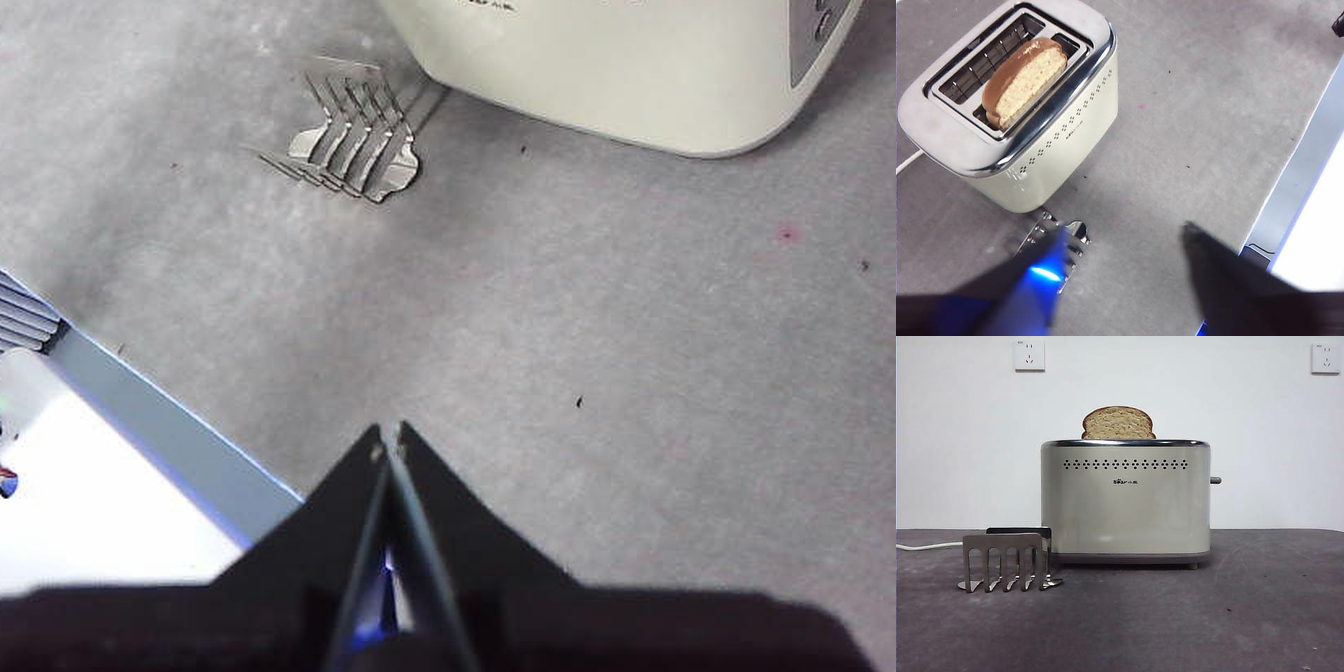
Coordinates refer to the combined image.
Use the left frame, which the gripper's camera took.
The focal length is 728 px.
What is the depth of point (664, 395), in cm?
37.1
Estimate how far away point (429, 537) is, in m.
0.089
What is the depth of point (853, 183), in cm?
36.6
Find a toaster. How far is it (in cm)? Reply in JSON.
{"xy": [621, 47], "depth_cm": 32.9}
